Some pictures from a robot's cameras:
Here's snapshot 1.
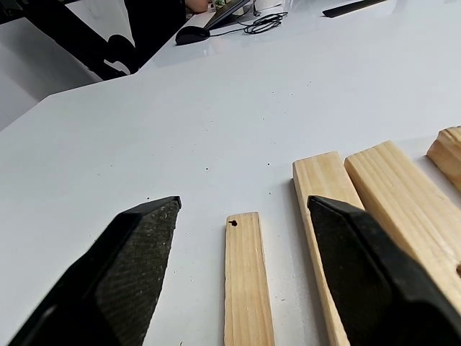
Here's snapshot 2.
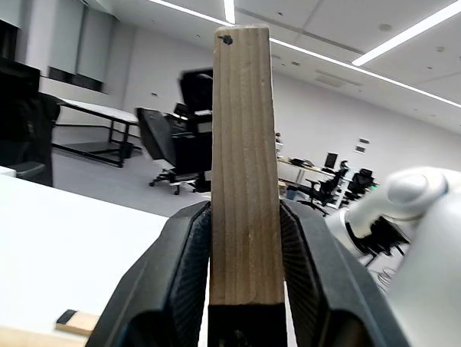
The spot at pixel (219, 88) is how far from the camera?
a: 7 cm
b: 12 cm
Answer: b
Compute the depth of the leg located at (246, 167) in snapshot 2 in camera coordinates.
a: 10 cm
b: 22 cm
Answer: a
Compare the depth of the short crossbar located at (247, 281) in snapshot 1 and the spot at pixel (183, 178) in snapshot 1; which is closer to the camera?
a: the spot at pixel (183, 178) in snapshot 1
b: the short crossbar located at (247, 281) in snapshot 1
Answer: b
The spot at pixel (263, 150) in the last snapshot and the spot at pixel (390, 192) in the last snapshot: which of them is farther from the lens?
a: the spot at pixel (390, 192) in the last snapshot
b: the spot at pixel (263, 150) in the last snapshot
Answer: a
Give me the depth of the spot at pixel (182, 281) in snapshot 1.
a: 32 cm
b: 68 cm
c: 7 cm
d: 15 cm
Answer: d
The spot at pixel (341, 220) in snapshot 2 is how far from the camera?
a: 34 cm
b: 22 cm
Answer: a
